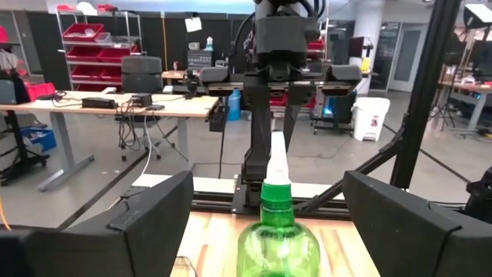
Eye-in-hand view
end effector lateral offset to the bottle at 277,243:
17 mm right
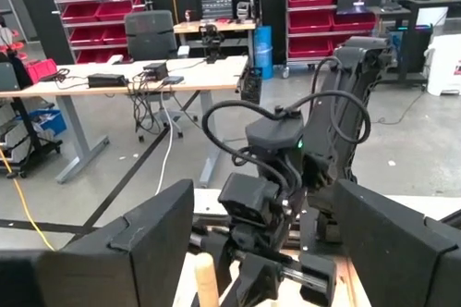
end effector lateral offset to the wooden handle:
38 mm left
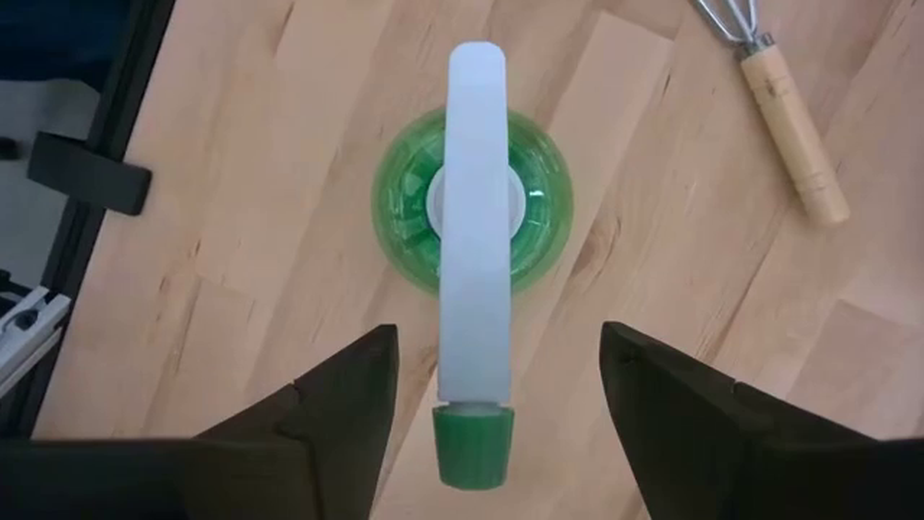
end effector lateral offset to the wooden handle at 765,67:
138 mm right
